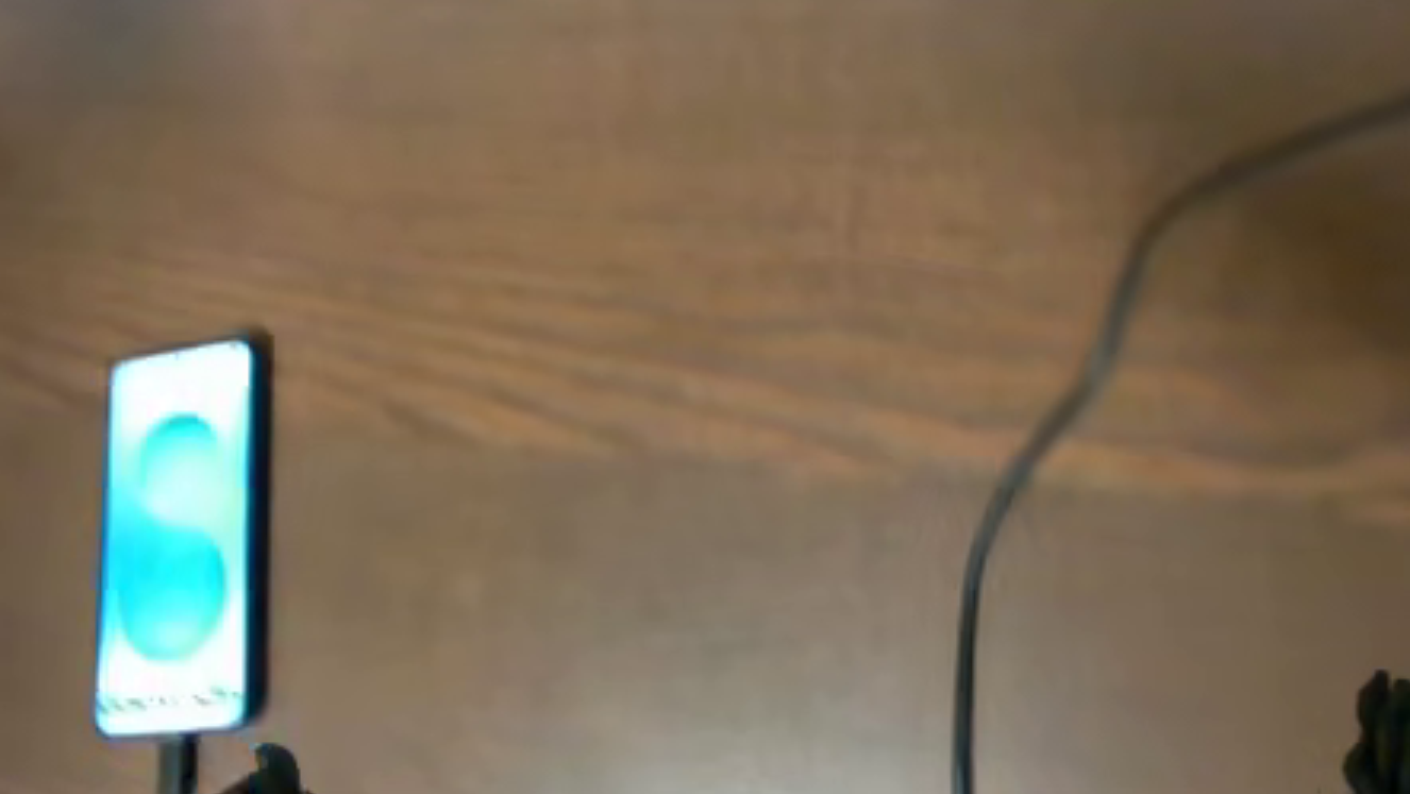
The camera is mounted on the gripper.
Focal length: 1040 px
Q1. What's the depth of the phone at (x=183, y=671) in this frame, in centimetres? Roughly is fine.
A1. 40

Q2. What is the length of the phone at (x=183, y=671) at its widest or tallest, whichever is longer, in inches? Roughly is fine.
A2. 6

